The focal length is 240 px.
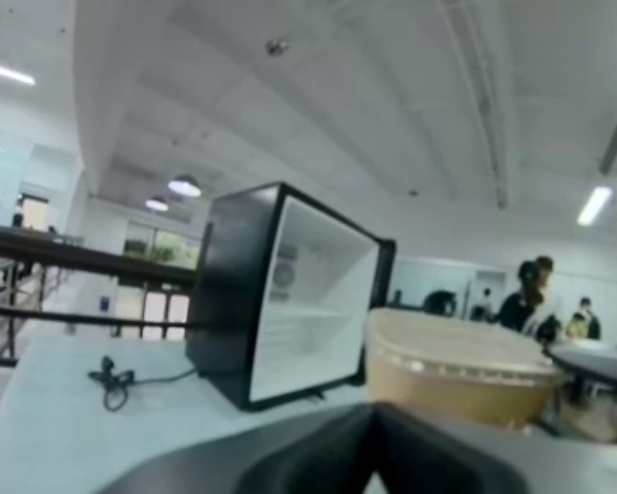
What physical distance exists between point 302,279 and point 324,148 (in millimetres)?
3595

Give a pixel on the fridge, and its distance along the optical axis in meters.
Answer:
(287,297), 0.718 meters

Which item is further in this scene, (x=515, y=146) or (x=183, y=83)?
(x=183, y=83)

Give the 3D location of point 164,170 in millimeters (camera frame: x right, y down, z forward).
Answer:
(-3100, -1647, 5096)

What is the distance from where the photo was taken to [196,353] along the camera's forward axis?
1.866 feet

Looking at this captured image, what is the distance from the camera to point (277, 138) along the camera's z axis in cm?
388.5

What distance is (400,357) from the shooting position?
13.0 centimetres

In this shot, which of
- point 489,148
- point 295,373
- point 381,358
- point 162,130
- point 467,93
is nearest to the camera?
point 381,358

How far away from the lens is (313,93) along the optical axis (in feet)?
9.31

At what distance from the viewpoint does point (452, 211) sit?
4.42m

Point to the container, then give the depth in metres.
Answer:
[460, 370], 0.113 metres

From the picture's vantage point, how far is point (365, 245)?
70.6 cm

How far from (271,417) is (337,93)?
3.21 metres

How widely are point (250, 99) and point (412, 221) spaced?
371.9cm

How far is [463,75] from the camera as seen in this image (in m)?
1.81

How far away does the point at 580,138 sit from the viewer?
1.68 metres

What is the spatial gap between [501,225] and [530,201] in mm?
736

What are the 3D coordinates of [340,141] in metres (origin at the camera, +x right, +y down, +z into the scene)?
(0.444, -1.621, 3.649)

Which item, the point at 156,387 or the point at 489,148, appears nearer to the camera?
the point at 156,387
